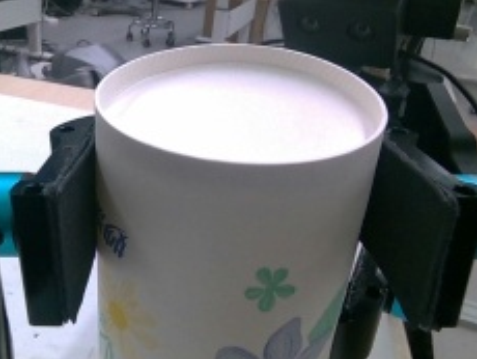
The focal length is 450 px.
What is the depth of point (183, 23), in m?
4.07
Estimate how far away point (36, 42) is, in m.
2.72
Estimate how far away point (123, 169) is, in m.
0.08
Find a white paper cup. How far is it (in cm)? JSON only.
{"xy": [239, 127], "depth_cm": 8.5}
